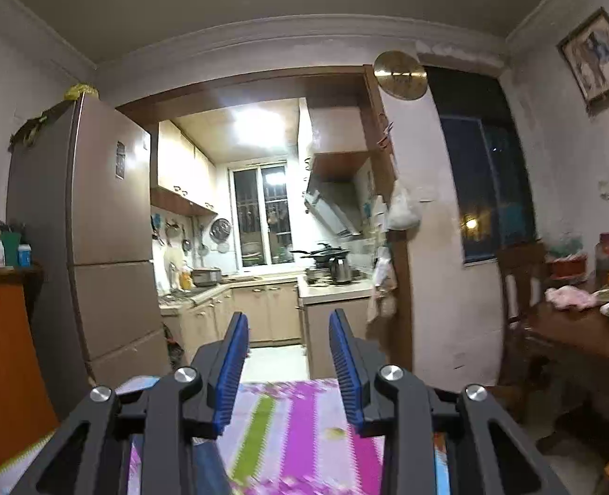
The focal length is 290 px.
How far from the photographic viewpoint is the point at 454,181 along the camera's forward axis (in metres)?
1.56

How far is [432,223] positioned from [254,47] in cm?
150.4

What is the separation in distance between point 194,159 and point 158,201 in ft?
2.31

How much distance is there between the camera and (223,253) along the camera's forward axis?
360.7 cm

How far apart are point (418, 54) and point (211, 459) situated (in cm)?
220.9

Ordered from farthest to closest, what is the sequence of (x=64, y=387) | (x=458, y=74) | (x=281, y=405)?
(x=458, y=74) → (x=64, y=387) → (x=281, y=405)

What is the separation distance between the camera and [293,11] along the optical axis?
1.38m

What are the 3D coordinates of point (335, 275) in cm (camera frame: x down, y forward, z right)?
(21.0, 214.7, 23.4)

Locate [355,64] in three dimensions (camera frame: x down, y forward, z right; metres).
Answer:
(-1.117, 1.489, 0.325)

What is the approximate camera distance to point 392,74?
4.847ft

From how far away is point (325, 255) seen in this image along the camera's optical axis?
229.9 centimetres

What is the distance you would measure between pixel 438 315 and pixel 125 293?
5.231 feet

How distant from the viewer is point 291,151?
11.679 ft

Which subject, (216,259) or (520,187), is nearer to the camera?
(520,187)

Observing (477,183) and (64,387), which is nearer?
(64,387)

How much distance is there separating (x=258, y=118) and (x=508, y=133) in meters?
2.19

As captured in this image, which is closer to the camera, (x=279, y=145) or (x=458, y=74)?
(x=458, y=74)

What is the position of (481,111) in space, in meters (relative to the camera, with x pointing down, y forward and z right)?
(-0.980, 1.633, 1.300)

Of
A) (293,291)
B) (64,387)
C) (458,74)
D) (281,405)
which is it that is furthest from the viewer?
(293,291)

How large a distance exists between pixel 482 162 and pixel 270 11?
5.523 feet

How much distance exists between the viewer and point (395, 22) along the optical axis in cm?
146.6

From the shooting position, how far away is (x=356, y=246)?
2.61m

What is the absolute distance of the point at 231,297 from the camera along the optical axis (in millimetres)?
3107
